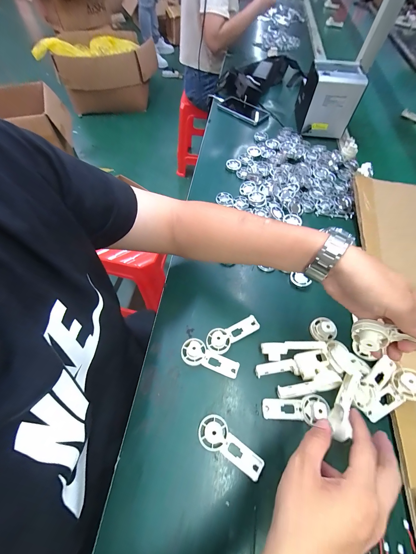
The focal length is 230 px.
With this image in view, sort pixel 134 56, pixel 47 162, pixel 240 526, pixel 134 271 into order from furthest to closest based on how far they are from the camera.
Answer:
pixel 134 56 → pixel 134 271 → pixel 240 526 → pixel 47 162

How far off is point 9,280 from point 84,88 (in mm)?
2542

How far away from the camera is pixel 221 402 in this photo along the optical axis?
0.348 m

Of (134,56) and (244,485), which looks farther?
(134,56)

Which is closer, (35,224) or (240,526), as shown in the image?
(35,224)

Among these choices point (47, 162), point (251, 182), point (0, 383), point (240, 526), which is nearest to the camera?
point (0, 383)

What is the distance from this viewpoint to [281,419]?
0.336 meters

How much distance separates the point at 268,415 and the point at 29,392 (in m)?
0.296

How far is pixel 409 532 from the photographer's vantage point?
0.866ft

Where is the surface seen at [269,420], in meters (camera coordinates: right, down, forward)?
(0.087, 0.206, 0.335)

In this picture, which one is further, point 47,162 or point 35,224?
point 47,162

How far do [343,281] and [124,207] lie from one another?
26.8 centimetres

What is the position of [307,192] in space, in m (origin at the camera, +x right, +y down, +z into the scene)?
(0.241, -0.205, 0.567)

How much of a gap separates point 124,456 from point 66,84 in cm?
258.7

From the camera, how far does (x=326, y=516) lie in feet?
0.634

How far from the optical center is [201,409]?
344 mm

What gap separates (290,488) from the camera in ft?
0.697

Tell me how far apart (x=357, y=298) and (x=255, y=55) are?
1.373m

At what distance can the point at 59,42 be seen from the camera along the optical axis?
5.479 ft

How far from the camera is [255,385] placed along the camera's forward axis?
359 mm

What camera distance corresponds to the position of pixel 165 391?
0.356m

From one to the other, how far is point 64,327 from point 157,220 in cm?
19.2

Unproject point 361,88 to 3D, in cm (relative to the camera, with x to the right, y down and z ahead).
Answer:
(38.9, -47.8, 59.4)
